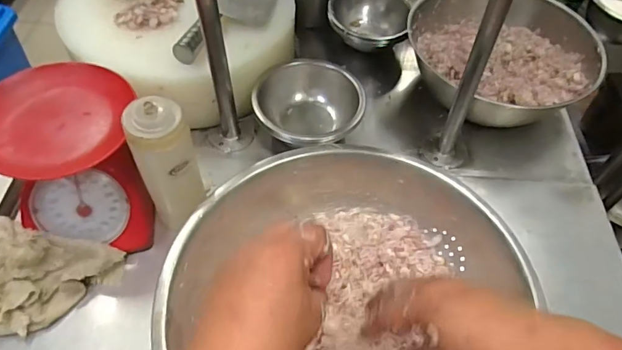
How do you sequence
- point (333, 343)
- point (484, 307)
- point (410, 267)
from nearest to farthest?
point (484, 307), point (333, 343), point (410, 267)

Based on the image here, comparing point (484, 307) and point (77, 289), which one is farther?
point (77, 289)

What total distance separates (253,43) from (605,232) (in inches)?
22.81

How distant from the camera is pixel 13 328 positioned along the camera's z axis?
1.683 ft

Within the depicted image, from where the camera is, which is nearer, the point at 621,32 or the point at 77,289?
the point at 77,289

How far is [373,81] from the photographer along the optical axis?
0.811 m

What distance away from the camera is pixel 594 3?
3.066 feet

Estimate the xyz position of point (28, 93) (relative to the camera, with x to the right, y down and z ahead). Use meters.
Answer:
(-0.309, -0.089, 0.525)

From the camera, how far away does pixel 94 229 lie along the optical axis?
1.886 feet

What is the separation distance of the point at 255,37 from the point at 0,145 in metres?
0.373

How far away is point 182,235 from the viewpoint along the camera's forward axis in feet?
1.543

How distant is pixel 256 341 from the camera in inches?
10.54

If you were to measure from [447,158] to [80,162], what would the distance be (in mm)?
507

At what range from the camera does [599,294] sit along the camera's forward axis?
56.8 centimetres

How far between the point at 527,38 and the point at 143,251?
68.8 centimetres

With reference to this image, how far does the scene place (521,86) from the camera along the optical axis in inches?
27.45

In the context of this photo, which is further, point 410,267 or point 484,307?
point 410,267

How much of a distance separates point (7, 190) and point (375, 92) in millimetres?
556

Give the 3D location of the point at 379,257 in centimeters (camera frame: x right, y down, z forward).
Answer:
(7.8, 9.4, 51.6)

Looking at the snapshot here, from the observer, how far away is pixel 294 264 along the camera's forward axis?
284 millimetres

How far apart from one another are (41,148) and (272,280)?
35.8 centimetres

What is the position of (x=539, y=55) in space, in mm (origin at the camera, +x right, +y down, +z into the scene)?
(388, -202, 762)

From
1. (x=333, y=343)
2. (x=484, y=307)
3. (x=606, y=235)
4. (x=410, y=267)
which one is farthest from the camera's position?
(x=606, y=235)
